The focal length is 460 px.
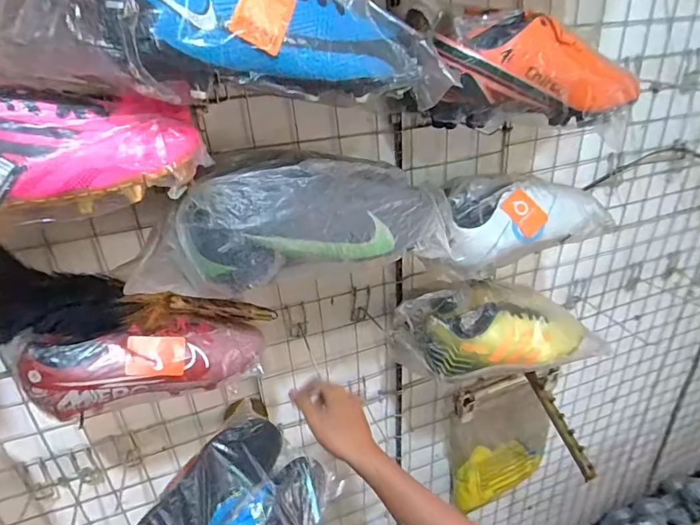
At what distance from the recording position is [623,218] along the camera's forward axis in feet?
2.97

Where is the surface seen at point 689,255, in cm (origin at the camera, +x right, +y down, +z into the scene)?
(76.6, -1.3, 102.4)

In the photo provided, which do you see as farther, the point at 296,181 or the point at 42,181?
the point at 296,181

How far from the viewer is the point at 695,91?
82.5cm

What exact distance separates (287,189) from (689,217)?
0.95 meters

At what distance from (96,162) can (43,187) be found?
43mm

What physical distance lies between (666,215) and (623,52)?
369 mm

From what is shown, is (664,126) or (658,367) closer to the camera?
(664,126)

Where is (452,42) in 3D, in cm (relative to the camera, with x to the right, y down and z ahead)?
(10.3, -22.0, 47.4)

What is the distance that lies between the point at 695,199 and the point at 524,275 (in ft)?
1.43

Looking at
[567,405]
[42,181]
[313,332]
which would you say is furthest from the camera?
[567,405]

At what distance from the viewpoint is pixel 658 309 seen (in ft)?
3.50

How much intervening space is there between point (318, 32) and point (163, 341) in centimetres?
33.6

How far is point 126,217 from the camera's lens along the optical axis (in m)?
0.57

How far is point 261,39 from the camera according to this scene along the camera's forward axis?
1.204 feet

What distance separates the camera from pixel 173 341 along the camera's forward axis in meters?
0.49

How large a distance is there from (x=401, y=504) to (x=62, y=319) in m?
0.39

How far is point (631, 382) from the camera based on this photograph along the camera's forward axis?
1.17m

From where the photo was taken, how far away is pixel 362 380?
0.81 metres

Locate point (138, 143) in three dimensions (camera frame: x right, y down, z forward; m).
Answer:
(-0.173, -0.096, 0.383)

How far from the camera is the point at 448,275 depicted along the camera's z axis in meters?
0.59

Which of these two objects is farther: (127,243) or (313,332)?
(313,332)

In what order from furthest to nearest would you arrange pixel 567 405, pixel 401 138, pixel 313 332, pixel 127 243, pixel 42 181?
pixel 567 405 → pixel 313 332 → pixel 401 138 → pixel 127 243 → pixel 42 181
